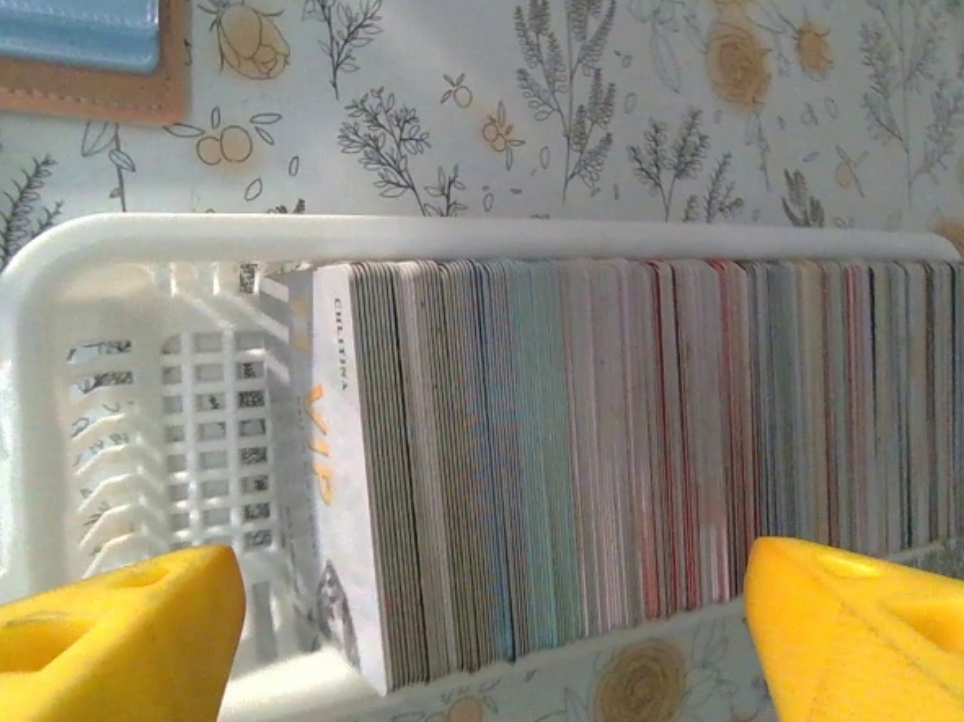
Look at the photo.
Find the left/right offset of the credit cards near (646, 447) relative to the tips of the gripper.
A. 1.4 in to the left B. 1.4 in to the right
B.
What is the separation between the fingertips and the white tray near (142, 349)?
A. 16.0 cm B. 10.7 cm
B.
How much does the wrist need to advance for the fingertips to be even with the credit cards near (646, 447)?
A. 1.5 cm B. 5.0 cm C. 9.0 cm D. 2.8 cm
B.
